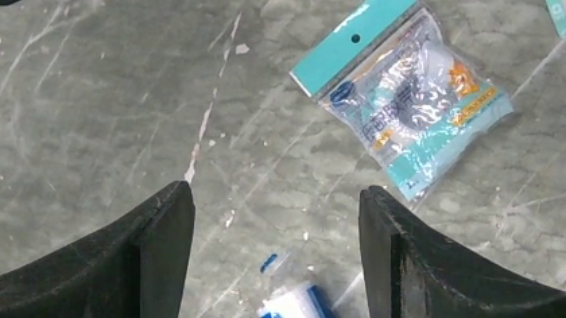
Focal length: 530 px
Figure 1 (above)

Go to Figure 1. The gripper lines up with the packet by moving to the right.
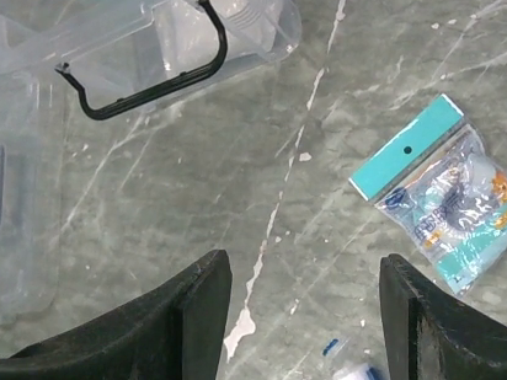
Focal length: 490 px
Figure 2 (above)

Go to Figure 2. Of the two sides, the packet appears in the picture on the right.
